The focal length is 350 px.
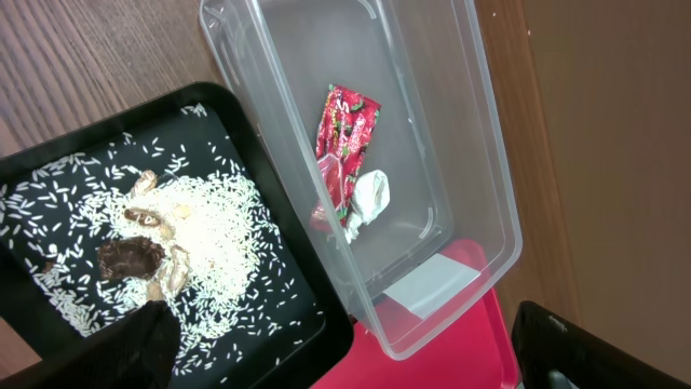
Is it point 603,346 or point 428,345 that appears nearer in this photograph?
point 603,346

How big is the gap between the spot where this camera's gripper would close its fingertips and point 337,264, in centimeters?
17.8

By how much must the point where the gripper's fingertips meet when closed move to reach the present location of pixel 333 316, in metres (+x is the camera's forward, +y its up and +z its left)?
(0.256, -0.087, 0.013)

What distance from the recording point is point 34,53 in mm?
229

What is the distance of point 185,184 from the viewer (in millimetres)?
279

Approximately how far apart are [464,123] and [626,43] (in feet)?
0.823

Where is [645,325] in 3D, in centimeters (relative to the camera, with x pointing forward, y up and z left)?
(56.9, -21.4, -49.0)

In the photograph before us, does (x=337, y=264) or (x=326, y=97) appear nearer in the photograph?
(x=337, y=264)

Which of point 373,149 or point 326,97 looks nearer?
point 326,97

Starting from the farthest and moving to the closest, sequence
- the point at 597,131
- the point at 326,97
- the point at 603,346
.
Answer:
1. the point at 597,131
2. the point at 326,97
3. the point at 603,346

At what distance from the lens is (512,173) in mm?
501

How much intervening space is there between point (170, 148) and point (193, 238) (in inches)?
2.91

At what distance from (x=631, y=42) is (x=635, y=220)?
0.817 ft

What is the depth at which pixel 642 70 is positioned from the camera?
0.409m

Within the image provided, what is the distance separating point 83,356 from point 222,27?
0.884ft

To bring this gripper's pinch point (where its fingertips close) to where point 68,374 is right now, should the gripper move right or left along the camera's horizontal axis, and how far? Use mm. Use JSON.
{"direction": "left", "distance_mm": 47}

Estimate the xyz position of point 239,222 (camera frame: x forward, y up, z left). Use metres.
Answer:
(0.304, -0.023, 0.093)

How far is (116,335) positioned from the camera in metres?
0.072

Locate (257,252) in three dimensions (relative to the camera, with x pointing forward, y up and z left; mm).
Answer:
(315, -51, 80)

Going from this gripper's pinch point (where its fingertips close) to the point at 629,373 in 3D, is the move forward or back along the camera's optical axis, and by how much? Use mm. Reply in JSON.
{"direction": "back", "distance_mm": 37}

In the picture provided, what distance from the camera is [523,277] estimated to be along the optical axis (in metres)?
0.540

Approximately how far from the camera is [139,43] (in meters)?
0.258

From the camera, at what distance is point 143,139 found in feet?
0.861

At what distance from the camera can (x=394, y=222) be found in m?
0.392

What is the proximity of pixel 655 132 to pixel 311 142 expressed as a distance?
42.7 cm

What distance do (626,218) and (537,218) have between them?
0.118m

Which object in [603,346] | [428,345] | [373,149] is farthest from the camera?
[428,345]
